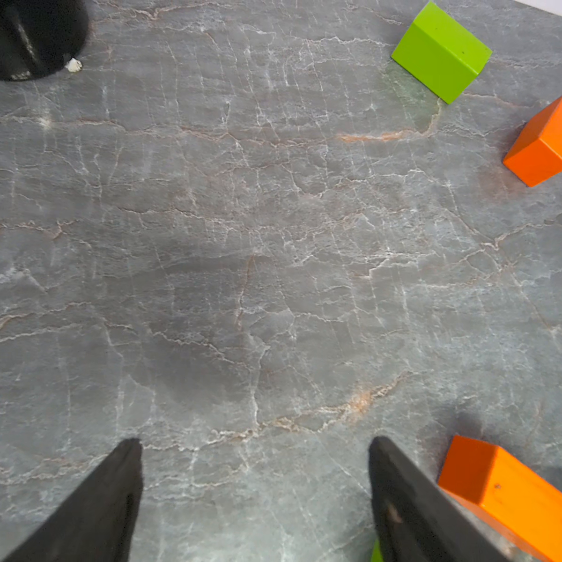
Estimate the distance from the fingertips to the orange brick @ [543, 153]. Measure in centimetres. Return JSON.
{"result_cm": 28.3}
